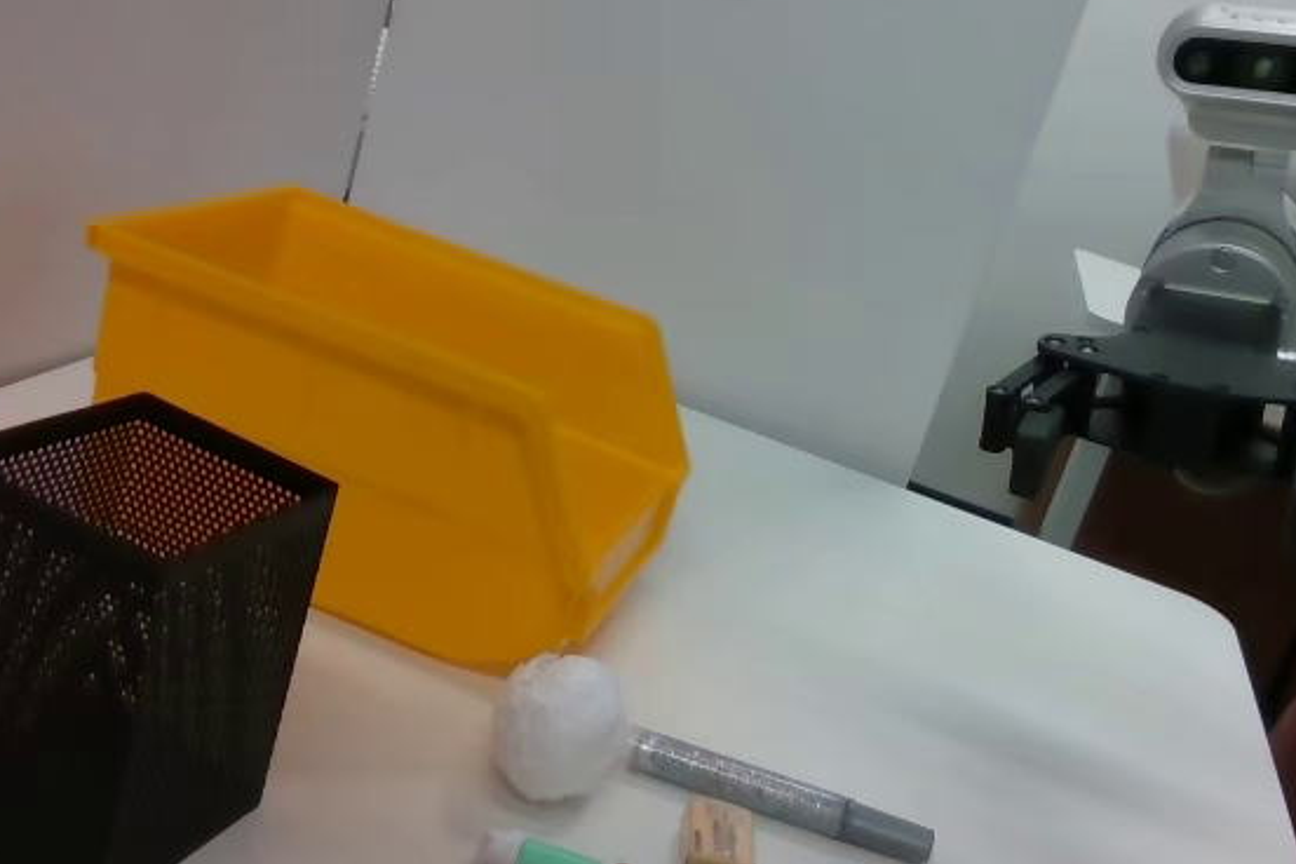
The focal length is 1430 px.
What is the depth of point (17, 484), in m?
0.355
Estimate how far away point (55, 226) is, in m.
0.664
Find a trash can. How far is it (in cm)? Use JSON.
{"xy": [388, 409], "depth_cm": 51.0}
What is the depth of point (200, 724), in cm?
38.6
